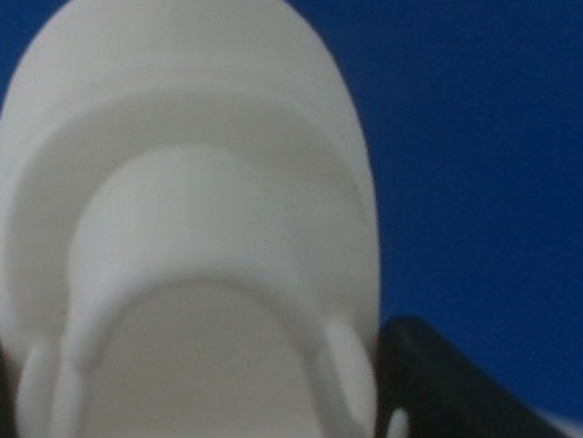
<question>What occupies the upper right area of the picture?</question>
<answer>It is a plain, deep blue surface.</answer>
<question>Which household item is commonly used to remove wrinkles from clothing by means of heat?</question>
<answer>A clothes iron</answer>
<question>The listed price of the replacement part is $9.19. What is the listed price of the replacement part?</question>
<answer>$9.19</answer>
<question>Tell me how far into the scene pixel [82, 181] sits, measured from the camera. (Unit: cm)</question>
<answer>That's 13.9 centimeters.</answer>
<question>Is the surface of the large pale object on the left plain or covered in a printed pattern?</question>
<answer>Plain, without a pattern</answer>
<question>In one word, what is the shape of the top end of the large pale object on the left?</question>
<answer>Rounded</answer>
